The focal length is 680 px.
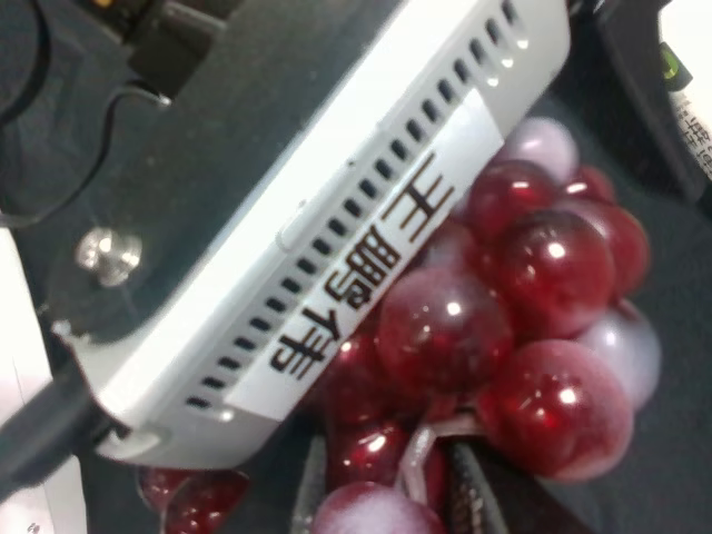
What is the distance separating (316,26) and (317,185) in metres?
0.02

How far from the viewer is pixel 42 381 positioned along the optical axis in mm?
401

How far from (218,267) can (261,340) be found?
1.1cm

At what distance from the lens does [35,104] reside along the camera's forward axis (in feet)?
1.35

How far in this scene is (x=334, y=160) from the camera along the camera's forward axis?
0.08 m

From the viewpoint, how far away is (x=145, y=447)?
0.272 feet

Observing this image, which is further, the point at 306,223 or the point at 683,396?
the point at 683,396

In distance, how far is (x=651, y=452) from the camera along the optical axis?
1.355 ft

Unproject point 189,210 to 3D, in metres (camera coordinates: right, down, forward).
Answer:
(-0.020, -0.007, 0.081)

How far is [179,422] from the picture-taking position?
0.270 ft

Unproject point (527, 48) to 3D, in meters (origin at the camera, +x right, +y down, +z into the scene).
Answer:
(0.021, -0.028, 0.086)

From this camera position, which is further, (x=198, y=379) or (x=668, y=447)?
(x=668, y=447)

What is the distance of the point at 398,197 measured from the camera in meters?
0.08

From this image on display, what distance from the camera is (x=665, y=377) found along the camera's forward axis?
417mm

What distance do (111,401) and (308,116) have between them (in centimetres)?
4.0

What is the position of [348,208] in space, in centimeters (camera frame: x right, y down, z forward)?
(-0.1, -0.7, 8.0)

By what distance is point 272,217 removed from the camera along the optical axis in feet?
0.25

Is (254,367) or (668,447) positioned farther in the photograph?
(668,447)

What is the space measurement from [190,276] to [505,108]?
45mm

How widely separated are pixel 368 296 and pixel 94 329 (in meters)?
0.04
